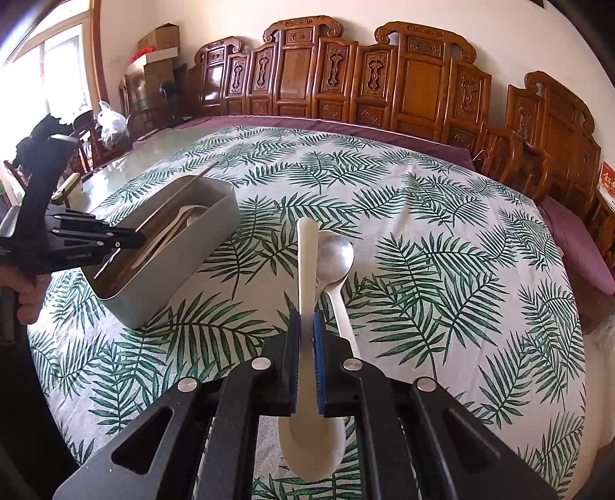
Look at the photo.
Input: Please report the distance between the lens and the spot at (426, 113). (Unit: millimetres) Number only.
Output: 869
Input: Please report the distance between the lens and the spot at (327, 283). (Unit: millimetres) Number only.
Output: 223
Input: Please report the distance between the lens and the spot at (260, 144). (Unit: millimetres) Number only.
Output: 522
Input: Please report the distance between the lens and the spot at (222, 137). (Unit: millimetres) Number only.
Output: 601
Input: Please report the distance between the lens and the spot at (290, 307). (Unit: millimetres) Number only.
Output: 216
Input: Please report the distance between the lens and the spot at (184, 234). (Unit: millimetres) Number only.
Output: 215
